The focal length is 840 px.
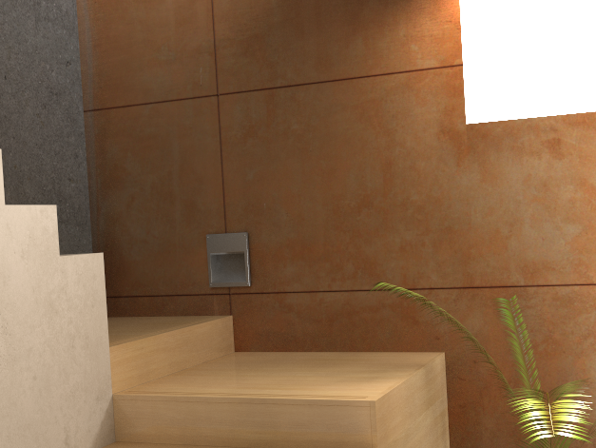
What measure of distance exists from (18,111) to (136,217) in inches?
30.0

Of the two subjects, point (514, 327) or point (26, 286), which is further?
point (514, 327)

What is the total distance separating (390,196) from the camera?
12.5 ft

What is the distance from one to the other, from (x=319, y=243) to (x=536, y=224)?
1.00 metres

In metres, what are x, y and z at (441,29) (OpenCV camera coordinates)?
(0.63, -0.85, 3.70)

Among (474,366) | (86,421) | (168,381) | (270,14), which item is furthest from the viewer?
(270,14)

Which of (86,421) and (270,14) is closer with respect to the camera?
(86,421)

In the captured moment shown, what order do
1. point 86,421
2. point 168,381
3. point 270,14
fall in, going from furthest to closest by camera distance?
point 270,14
point 168,381
point 86,421

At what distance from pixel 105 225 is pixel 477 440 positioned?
2.16 m

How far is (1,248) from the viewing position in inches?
107

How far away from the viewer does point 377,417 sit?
2815 mm

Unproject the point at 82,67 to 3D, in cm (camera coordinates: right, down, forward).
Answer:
(-112, -81, 445)

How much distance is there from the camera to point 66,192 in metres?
4.28

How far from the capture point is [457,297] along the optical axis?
369 cm

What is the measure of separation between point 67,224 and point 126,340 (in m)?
1.10

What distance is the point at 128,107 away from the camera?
14.2 feet

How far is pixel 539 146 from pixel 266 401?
1591mm

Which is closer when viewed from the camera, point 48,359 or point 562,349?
point 48,359

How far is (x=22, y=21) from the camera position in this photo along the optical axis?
407 centimetres

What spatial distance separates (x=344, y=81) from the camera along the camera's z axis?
3879 mm

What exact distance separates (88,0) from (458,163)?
2.12 meters

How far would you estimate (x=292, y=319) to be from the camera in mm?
4005

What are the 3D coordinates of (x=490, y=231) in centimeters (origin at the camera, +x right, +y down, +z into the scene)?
(83, 3, 363)
